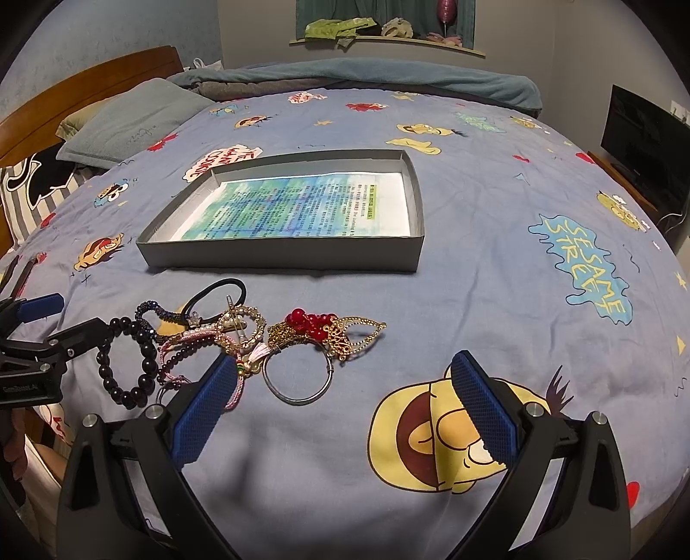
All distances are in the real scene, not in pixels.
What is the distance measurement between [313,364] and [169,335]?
134 millimetres

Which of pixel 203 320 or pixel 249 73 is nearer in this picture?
pixel 203 320

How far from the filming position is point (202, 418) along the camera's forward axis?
73 millimetres

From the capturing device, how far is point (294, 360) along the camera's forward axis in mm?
168

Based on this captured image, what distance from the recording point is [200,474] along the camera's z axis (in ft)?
0.401

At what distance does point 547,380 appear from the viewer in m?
0.138

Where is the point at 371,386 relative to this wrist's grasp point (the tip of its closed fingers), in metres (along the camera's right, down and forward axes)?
(0.017, 0.026, 0.023)

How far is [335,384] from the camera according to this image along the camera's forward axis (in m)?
0.156

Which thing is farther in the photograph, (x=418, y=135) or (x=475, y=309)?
(x=418, y=135)

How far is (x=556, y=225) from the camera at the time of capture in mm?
248

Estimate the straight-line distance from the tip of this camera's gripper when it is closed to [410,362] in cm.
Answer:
5.3

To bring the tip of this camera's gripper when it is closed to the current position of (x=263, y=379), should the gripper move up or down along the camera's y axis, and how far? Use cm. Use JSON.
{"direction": "down", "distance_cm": 2.8}

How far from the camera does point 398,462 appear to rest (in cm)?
12.4

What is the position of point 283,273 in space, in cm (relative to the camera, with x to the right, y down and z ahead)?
(-4.9, -0.8, 22.3)

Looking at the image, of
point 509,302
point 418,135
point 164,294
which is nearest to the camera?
point 509,302

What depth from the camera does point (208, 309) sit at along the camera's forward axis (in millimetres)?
203

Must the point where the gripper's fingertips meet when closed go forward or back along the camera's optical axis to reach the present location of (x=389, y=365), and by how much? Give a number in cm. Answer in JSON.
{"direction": "forward", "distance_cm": 3.0}

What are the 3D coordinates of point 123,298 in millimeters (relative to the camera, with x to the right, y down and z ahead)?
(-239, 18, 218)

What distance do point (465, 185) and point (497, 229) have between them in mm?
98

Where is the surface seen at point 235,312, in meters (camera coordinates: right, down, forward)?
(-0.082, 0.023, 0.194)

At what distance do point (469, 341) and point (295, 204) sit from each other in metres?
0.239

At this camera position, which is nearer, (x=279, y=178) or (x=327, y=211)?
(x=327, y=211)

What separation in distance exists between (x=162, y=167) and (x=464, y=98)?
1135 mm

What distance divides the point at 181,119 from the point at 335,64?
27.30 inches

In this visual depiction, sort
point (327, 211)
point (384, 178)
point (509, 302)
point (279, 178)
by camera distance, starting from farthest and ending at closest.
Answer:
point (279, 178) > point (384, 178) > point (327, 211) > point (509, 302)

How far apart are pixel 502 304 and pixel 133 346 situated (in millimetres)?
321

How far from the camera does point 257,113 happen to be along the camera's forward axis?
0.703 m
